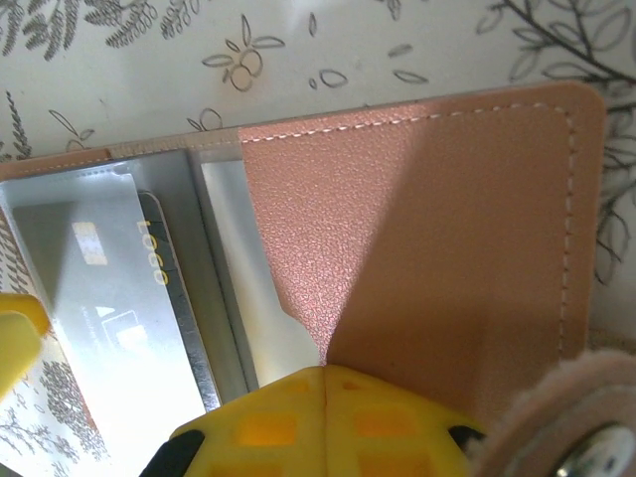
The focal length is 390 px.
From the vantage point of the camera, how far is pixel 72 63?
9.9 centimetres

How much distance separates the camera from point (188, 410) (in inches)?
4.00

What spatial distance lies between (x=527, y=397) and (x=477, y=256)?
2.8 cm

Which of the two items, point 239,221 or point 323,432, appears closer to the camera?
point 323,432

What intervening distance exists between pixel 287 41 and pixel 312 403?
67mm

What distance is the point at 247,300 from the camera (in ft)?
0.31

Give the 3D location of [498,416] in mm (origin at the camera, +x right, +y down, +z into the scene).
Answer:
(34, 34, 73)

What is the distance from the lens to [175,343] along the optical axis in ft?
0.30

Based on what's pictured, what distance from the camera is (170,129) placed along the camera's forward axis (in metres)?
0.09

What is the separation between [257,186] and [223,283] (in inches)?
1.14

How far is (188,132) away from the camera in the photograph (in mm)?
90

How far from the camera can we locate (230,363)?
98 millimetres

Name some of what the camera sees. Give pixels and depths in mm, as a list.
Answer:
- card holder (437, 230): 65 mm

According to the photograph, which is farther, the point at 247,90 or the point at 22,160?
the point at 22,160

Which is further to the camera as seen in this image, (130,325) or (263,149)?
(130,325)

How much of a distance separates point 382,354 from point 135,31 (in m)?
0.09

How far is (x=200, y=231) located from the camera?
0.09 metres

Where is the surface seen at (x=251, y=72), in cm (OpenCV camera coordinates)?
(-1.4, -3.3, 7.7)
